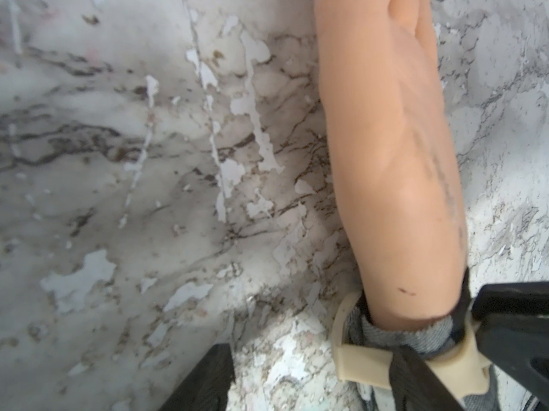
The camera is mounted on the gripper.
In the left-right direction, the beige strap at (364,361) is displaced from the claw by 2.1cm to the right.
